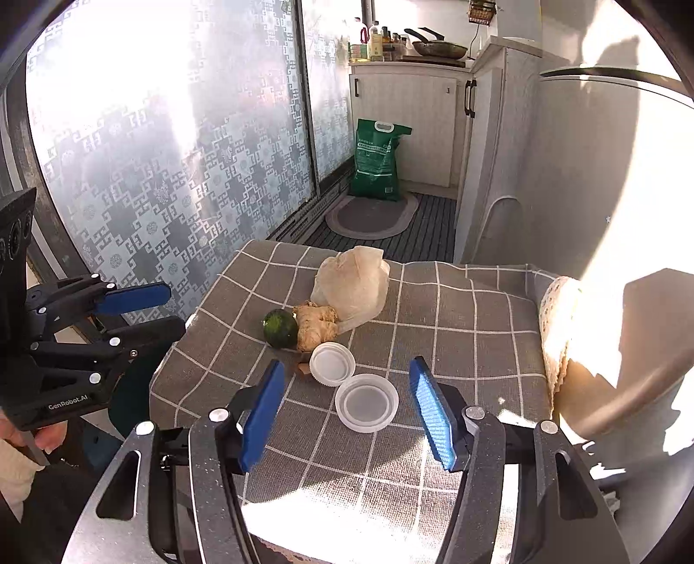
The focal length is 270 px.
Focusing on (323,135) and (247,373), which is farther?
(323,135)

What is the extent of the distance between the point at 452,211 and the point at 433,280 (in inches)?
45.43

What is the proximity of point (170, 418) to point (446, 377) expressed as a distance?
0.198m

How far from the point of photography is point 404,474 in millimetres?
123

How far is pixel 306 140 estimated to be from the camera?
0.913m

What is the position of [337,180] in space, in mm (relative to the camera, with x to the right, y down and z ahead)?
(-46, -579, 1289)

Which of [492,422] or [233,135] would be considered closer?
[492,422]

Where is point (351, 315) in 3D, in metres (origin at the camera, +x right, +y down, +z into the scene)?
(0.004, 0.018, 0.206)

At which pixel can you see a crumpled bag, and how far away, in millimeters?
(351, 291), 206 millimeters

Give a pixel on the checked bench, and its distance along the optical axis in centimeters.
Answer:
(434, 347), 18.9 centimeters

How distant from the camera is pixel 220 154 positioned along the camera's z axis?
1.846 feet

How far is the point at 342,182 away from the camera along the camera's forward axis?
1.302 meters

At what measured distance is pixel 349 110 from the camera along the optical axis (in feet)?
4.114

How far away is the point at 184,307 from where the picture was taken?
0.585 metres

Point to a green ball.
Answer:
(281, 328)

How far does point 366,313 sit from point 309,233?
37.13 inches

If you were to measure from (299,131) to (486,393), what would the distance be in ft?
3.292

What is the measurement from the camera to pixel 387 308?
21.6 cm

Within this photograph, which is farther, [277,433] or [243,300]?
[243,300]

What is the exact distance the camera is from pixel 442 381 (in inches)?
6.69
